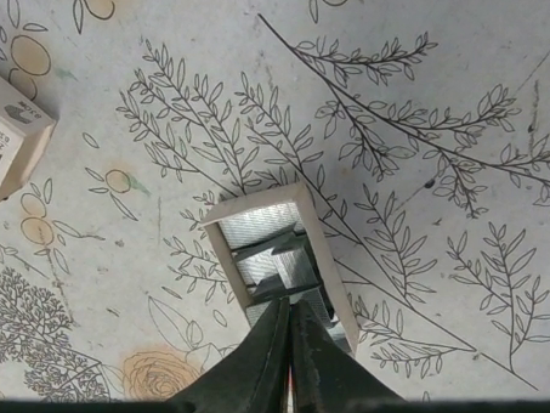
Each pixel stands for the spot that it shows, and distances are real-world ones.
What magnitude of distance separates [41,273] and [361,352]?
0.12m

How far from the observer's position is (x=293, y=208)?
14.5 centimetres

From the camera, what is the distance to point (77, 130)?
0.17m

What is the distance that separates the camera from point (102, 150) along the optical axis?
165mm

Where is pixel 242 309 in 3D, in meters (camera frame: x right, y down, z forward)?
(-0.010, 0.032, 0.161)

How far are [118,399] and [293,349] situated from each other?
14.2 cm

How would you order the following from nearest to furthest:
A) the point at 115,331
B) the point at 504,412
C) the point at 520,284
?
the point at 504,412
the point at 520,284
the point at 115,331

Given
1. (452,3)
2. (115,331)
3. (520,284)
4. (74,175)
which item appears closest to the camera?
(452,3)

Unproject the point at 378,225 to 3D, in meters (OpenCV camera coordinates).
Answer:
(0.030, 0.006, 0.151)

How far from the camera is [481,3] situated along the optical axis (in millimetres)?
121

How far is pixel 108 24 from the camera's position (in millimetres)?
147

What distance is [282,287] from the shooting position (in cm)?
15.4

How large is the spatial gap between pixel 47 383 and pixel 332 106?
17.4 cm

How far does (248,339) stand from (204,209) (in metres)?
0.06

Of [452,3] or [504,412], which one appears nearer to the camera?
[504,412]

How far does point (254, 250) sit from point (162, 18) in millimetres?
68

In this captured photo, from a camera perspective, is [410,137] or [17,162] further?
[17,162]

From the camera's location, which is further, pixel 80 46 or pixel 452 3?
pixel 80 46

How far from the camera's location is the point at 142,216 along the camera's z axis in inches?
6.78

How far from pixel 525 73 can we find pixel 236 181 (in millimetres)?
82

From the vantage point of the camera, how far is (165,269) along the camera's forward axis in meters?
0.18

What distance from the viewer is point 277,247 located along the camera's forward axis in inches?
5.93

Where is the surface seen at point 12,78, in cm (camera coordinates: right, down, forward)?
(-7.9, -3.8, 16.3)
